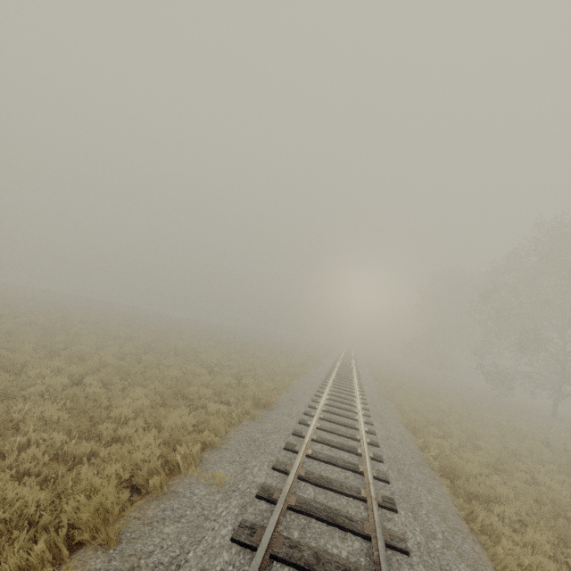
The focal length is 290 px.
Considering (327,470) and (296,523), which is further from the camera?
(327,470)

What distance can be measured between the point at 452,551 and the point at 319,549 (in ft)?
8.68

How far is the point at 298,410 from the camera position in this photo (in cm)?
1046

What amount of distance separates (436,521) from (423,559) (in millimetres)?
1663

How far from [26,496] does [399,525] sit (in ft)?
19.4

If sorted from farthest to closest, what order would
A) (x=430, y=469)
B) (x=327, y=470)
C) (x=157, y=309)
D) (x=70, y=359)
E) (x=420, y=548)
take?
1. (x=157, y=309)
2. (x=70, y=359)
3. (x=430, y=469)
4. (x=327, y=470)
5. (x=420, y=548)

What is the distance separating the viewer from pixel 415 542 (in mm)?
4672

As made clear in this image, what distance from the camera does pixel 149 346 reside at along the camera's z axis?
671 inches

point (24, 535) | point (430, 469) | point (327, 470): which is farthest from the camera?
point (430, 469)

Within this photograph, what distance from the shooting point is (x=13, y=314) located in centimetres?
1902

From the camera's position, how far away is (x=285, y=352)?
104ft

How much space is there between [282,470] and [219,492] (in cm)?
136

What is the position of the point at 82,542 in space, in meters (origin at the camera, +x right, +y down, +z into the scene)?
(-2.89, 3.67, 4.07)

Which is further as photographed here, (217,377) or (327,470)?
(217,377)

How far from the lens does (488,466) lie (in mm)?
10633

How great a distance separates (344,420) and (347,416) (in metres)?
0.48

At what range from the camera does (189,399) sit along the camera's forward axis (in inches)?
411

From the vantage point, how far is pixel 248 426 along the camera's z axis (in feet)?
28.0

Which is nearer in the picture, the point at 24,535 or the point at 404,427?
the point at 24,535

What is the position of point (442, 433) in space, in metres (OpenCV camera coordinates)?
(6.64, 6.23, 12.04)

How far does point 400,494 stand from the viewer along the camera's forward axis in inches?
239
